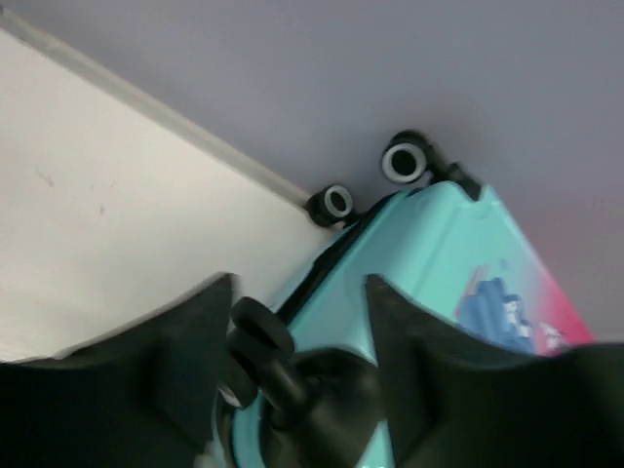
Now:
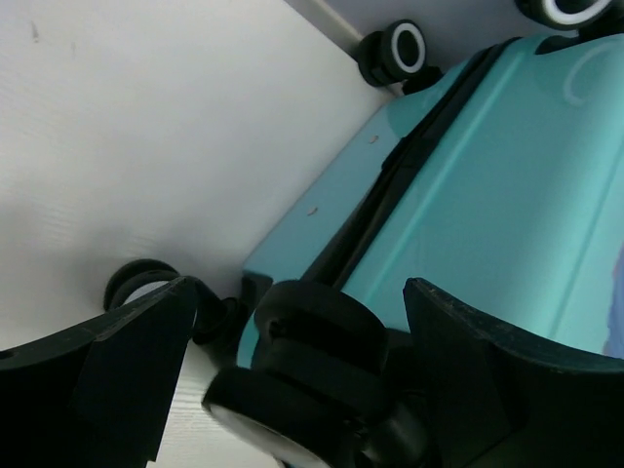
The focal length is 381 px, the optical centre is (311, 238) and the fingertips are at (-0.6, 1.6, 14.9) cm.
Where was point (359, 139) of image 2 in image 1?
[310, 260]
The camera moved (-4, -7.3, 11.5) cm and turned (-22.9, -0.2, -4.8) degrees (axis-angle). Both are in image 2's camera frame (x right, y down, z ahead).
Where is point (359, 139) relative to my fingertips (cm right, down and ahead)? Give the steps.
Match in image 1: (310, 260)
Lens distortion: small
With the camera's turn undone = (310, 260) rotated by (22.9, 0.2, 4.8) degrees = (316, 102)
Disparity in x = 316 - 359 = -43 px
Pixels from centre = 316 - 311 = 5 px
Depth = (focal length · move right - pixels from centre · move ahead) / disparity = (381 · (-4) - 5 · 11.5) / (-43) = (-1524 - 57.5) / (-43) = -1581.5 / (-43) = 36.8 cm
Right of the camera = (x - centre x) · depth / focal length = (359 - 311) · 36.8 / 381 = 4.6 cm
Down from the camera = (y - centre y) · depth / focal length = (139 - 238) · 36.8 / 381 = -9.6 cm
From the fingertips = (right, down, depth) - fingertips = (4.6, -9.6, 36.8) - (-0.6, 1.6, 14.9) = (5.2, -11.2, 21.9) cm
Is that point where the fingertips would close? no
